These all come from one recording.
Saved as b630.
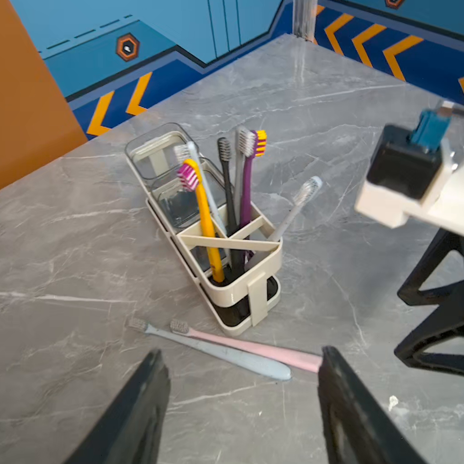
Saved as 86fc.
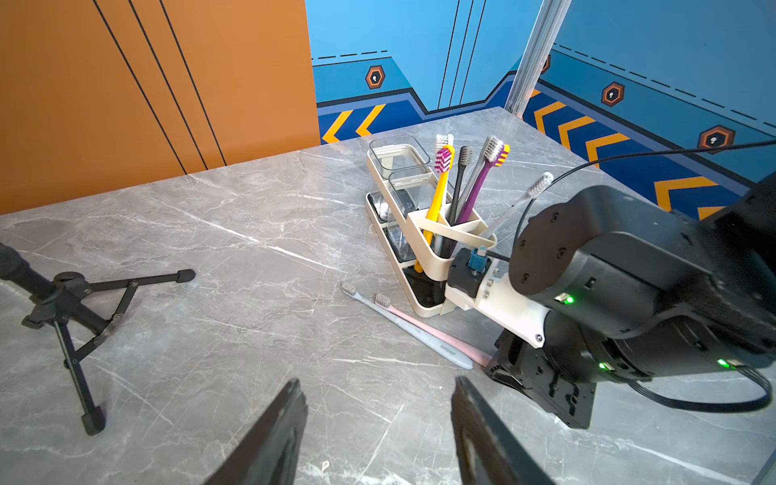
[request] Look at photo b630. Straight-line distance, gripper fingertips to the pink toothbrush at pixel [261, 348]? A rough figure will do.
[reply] 26 cm
